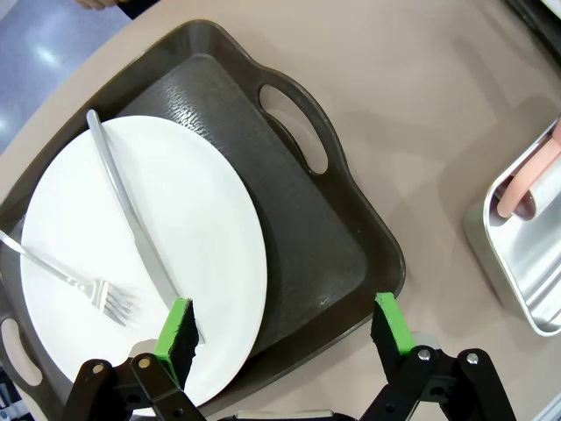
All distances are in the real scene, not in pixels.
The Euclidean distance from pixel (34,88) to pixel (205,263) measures 1938 millimetres.
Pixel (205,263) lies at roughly 232 millimetres from the camera.
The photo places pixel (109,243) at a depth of 250 millimetres.
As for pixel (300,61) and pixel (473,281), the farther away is pixel (300,61).
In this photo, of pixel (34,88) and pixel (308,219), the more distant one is pixel (34,88).
